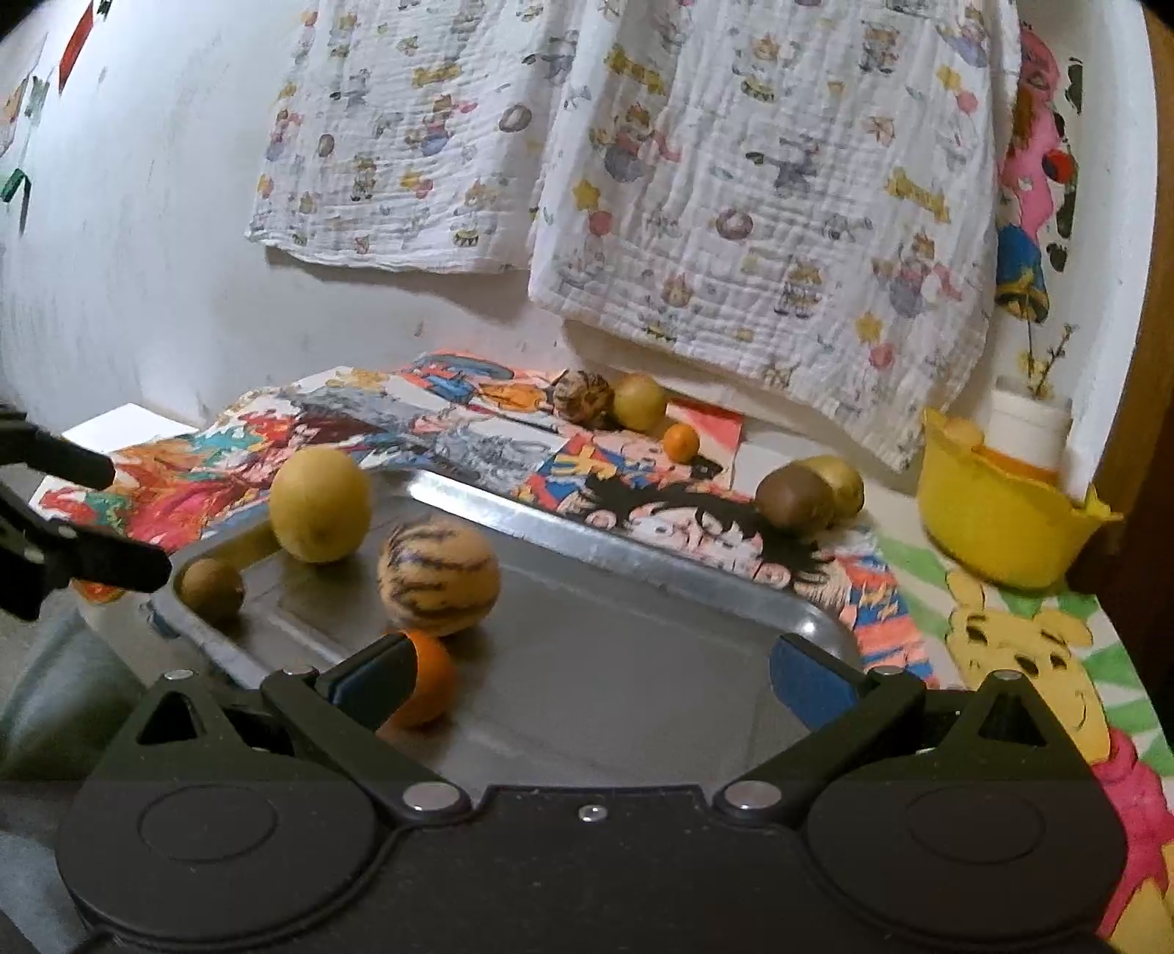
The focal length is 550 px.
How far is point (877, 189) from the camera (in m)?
0.41
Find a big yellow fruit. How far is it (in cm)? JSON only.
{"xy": [320, 498], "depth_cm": 22.8}
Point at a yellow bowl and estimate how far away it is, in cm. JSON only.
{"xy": [1009, 528], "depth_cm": 33.7}
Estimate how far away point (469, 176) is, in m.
0.53
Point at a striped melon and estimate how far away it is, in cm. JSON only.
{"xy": [438, 568], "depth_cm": 19.6}
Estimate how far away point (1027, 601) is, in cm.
35.0
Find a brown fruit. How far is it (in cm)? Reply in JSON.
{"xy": [797, 501], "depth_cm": 36.5}
